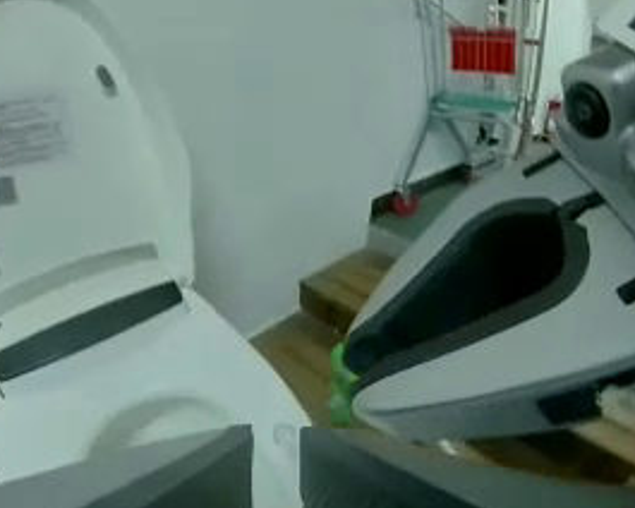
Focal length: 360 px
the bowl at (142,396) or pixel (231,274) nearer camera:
The bowl at (142,396)
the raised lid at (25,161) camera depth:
0.42 m
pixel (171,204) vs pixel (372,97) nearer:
Pixel (171,204)
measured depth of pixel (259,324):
1.09 m
